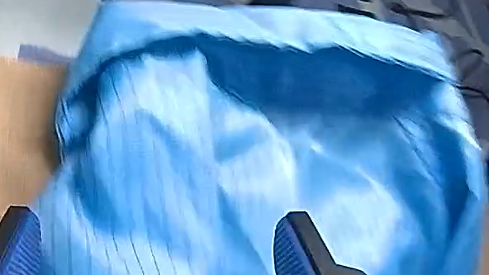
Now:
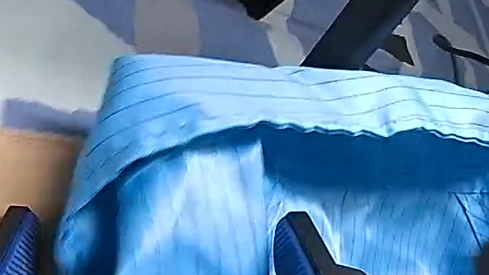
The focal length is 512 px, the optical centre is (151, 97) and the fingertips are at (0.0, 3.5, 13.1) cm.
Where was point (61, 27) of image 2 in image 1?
out of view
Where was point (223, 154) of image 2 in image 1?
[174, 62]
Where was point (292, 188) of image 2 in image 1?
[240, 102]
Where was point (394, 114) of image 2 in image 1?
[313, 34]
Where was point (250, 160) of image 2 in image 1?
[197, 69]
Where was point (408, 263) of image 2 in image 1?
[360, 180]
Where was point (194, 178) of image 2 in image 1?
[153, 81]
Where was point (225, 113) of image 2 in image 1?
[174, 29]
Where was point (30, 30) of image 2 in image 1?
out of view
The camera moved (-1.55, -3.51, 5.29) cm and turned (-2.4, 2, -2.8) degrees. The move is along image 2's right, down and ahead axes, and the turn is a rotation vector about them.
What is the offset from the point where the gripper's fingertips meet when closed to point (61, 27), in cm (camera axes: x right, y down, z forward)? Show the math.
In image 1: out of view, so can't triangulate
Depth by eye ≈ 17.7 cm
Right of the camera = (x - centre x) · depth / focal length = (61 - 151) · 17.7 / 512 = -3.1 cm
Down from the camera = (y - centre y) · depth / focal length = (27 - 97) · 17.7 / 512 = -2.4 cm
From the fingertips = (right, down, depth) - fingertips = (-3.1, -2.4, 17.7) - (0.0, 3.5, 13.1) = (-3.1, -5.9, 4.6) cm
Between the fingers? no
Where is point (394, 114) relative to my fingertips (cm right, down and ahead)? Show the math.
In image 1: (313, 34)
Lens distortion: too large to triangulate
Depth by eye ≈ 13.0 cm
Right of the camera ≈ 6.7 cm
Down from the camera ≈ 0.5 cm
From the fingertips = (right, down, depth) - fingertips = (6.7, 0.5, 13.0) - (0.0, 3.5, 13.1) = (6.7, -3.0, -0.1) cm
Between the fingers? no
